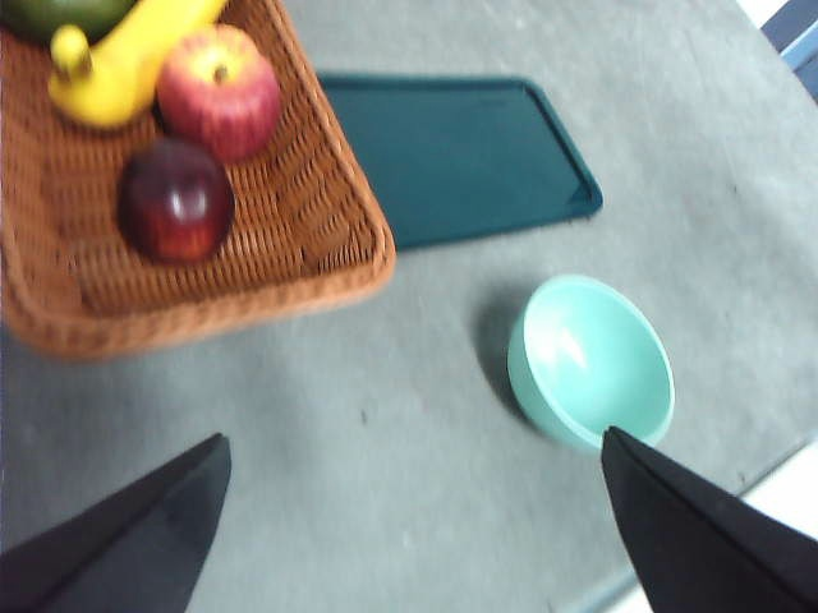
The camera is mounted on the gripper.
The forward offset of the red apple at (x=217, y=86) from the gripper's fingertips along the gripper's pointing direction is 24.4 centimetres.
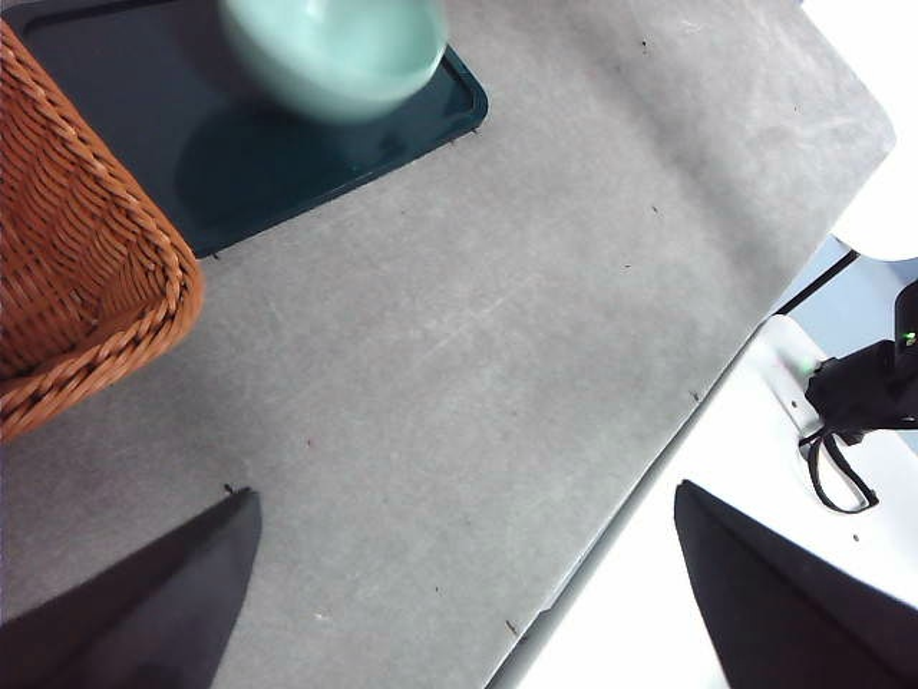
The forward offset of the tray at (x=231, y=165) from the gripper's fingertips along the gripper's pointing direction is 27.1 centimetres.
